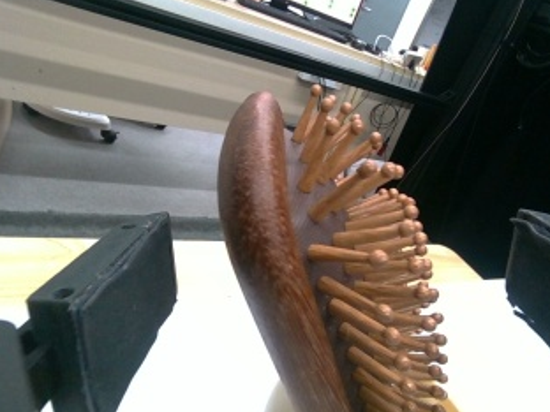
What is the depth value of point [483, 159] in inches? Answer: 53.8
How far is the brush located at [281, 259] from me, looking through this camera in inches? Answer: 2.3
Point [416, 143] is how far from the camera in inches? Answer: 53.1
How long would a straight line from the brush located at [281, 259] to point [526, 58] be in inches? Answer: 58.1
